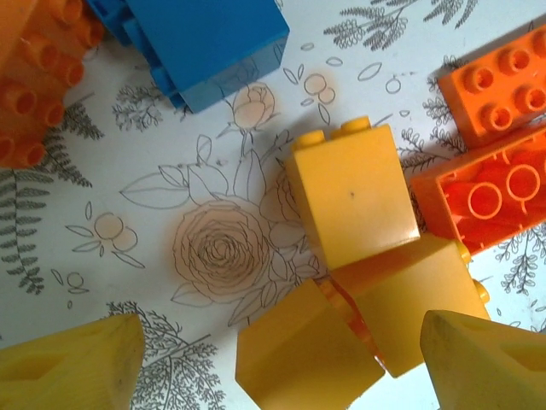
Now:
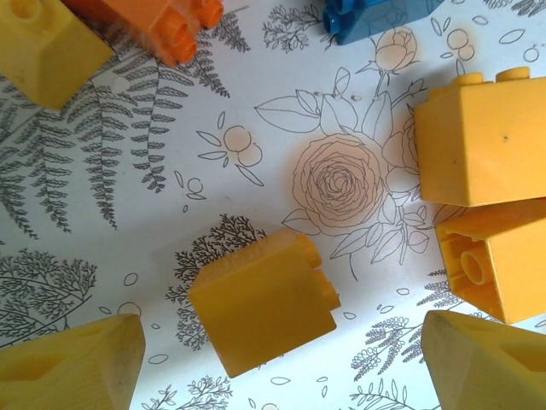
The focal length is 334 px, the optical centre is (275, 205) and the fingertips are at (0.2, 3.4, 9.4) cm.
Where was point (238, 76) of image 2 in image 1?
[97, 164]
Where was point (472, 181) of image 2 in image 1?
[325, 244]
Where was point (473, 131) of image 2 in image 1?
[316, 193]
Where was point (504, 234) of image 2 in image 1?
[370, 290]
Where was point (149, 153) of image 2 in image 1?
[21, 257]
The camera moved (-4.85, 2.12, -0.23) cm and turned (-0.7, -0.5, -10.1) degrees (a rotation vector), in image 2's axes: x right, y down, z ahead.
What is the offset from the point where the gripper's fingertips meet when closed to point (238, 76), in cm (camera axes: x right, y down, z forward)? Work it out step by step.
Same point in image 1: (97, 164)
Lens distortion: small
Corrected for the turn = (97, 164) rotated by (0.7, 0.5, 10.1) degrees = (111, 130)
Disparity in x = 111 − 238 = -127 px
Pixels from centre = 111 − 275 = -164 px
Depth = (focal length × move right − pixels from centre × move ahead) / disparity = (334 × (-4.85) − (-164) × (-0.23)) / (-127) = (-1619.9 − 37.72) / (-127) = -1657.62 / (-127) = 13.1 cm
Right of the camera = (x − centre x) × depth / focal length = (238 − 275) × 13.1 / 334 = -1.5 cm
Down from the camera = (y − centre y) × depth / focal length = (76 − 205) × 13.1 / 334 = -5.1 cm
Offset = (right, down, depth) − fingertips = (-1.5, -5.1, 13.1) − (0.2, 3.4, 9.4) = (-1.7, -8.5, 3.7) cm
Would the fingertips close on that exact spot? no
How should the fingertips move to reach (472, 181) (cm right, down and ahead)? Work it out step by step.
Same point in image 1: (325, 244)
Lens distortion: small
Corrected for the turn = (325, 244) rotated by (0.7, 0.5, 10.1) degrees = (321, 248)
Disparity in x = 321 − 472 = -151 px
Pixels from centre = 321 − 275 = 46 px
Depth = (focal length × move right − pixels from centre × move ahead) / disparity = (334 × (-4.85) − 46 × (-0.23)) / (-151) = (-1619.9 − (-10.58)) / (-151) = -1609.32 / (-151) = 10.7 cm
Right of the camera = (x − centre x) × depth / focal length = (472 − 275) × 10.7 / 334 = 6.3 cm
Down from the camera = (y − centre y) × depth / focal length = (181 − 205) × 10.7 / 334 = -0.8 cm
Offset = (right, down, depth) − fingertips = (6.3, -0.8, 10.7) − (0.2, 3.4, 9.4) = (6.1, -4.2, 1.3) cm
Would the fingertips close on that exact spot? no
